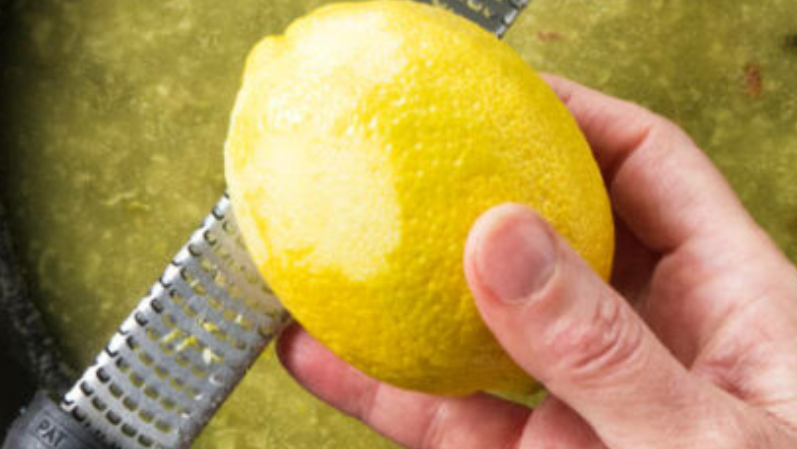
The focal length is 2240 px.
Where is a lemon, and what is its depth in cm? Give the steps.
Position in the image: (398, 182)
Edge pixels: (333, 4), (475, 390)
Size in pixels = √((475 - 333)² + (390 - 4)²) = 411 px
Actual size ≈ 7.0 cm
Distance from the camera = focal length × actual size / size in pixels = 2240 × 7.0 / 411 = 38.2 cm
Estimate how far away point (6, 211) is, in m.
0.494
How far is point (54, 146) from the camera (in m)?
0.490
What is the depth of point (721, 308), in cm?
42.9
